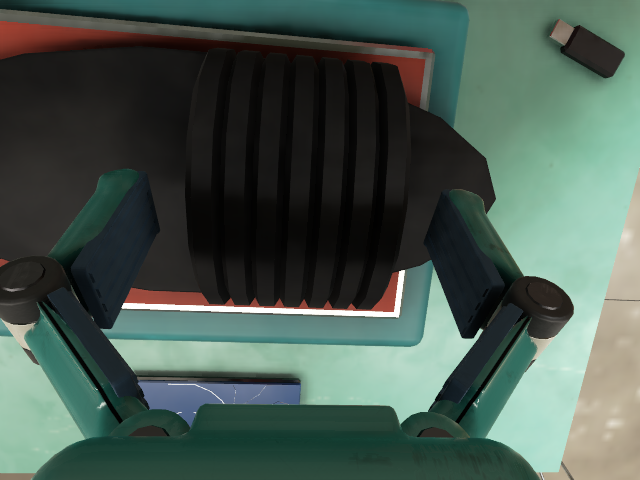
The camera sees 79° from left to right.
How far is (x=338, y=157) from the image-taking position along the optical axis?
120 millimetres

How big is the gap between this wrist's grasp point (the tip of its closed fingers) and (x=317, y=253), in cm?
1.9

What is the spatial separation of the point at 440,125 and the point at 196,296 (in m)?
0.136

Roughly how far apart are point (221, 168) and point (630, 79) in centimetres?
30.8

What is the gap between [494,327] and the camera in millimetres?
89

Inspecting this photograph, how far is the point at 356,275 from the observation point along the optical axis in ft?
0.443

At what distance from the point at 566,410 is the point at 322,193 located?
35.1cm

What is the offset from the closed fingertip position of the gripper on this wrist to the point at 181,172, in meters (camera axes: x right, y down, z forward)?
(-0.048, -0.016, 0.022)

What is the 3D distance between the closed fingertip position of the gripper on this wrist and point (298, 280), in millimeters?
25

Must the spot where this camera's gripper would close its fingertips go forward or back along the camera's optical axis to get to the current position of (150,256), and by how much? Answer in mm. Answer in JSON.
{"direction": "forward", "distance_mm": 30}

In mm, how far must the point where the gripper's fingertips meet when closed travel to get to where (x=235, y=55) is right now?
64

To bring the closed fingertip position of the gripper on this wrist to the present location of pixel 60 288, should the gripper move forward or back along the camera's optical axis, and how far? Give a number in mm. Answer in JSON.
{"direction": "back", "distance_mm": 50}

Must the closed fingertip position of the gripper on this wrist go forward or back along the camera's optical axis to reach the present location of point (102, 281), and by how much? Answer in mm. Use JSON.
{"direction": "back", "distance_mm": 38}

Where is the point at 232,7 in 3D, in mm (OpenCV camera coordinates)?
(-38, -102, 171)

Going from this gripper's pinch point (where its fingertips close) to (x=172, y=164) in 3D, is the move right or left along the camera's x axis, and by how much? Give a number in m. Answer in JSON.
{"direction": "left", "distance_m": 0.052}

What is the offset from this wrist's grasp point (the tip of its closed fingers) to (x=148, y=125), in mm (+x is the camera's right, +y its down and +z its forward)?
(-59, -34, 17)

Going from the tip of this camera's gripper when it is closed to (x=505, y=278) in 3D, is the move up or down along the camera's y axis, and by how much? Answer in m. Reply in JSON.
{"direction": "down", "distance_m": 0.022}

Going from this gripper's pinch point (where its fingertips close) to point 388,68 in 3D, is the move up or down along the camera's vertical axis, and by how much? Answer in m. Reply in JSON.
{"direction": "up", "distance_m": 0.049}

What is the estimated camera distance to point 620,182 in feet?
0.961

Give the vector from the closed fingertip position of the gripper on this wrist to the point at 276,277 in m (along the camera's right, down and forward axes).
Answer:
(-0.007, 0.024, 0.001)
